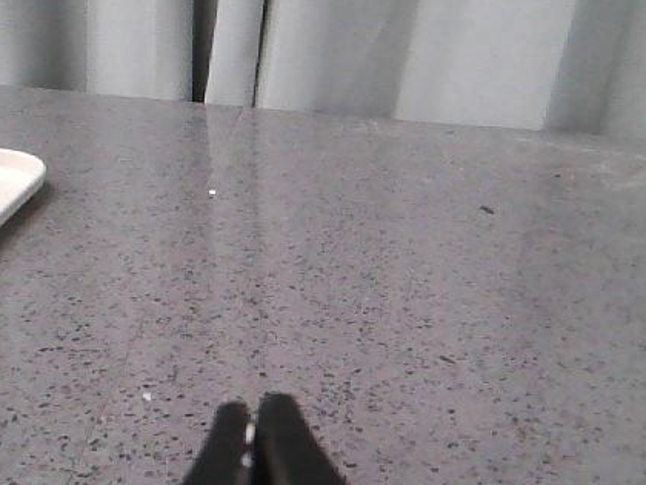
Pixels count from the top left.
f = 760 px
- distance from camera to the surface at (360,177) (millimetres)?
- Roughly 492mm.
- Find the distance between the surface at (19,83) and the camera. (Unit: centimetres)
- It's 62.8cm away.
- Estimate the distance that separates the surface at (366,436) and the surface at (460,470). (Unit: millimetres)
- That's roughly 31mm.
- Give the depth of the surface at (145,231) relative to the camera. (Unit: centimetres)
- The surface at (145,231) sits about 38.4cm away.
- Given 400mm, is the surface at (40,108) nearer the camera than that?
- No.
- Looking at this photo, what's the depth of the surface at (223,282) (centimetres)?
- Around 34.2cm.
